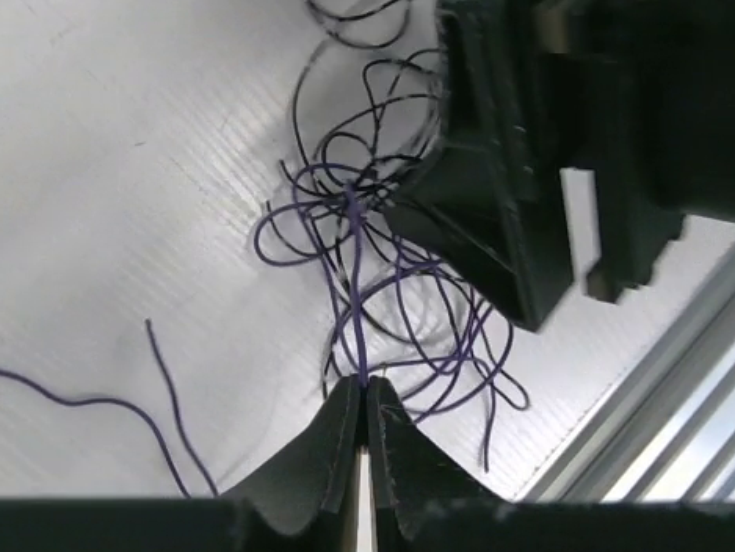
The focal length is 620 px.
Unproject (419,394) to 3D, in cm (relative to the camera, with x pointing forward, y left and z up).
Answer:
(26.3, -2.1, -5.2)

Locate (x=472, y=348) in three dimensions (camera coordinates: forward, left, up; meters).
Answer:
(0.269, -0.045, -0.033)

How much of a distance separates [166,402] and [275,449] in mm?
48

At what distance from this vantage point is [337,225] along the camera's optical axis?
0.805ft

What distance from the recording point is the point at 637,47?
12.0 cm

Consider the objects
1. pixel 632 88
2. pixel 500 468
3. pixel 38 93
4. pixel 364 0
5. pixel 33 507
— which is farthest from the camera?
pixel 500 468

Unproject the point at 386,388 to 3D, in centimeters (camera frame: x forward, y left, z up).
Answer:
(12.9, -0.3, -2.4)

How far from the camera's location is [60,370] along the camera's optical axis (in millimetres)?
218

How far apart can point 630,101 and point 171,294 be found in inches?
6.70

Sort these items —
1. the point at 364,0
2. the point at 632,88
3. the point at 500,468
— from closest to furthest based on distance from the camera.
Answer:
1. the point at 632,88
2. the point at 364,0
3. the point at 500,468

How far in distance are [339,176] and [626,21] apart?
0.464 ft

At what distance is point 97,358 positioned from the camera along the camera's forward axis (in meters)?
0.222

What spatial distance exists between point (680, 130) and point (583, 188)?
15.2cm

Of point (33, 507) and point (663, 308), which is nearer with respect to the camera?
point (33, 507)

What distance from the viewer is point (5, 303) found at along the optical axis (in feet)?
0.695

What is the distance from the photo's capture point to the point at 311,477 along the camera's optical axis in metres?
0.081

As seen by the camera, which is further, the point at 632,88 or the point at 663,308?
the point at 663,308

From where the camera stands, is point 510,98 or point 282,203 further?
point 282,203

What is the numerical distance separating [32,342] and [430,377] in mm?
157

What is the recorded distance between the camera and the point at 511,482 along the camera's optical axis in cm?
28.2

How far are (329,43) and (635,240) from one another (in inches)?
5.70

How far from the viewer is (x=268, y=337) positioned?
0.789ft

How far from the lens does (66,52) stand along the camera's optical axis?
0.213m
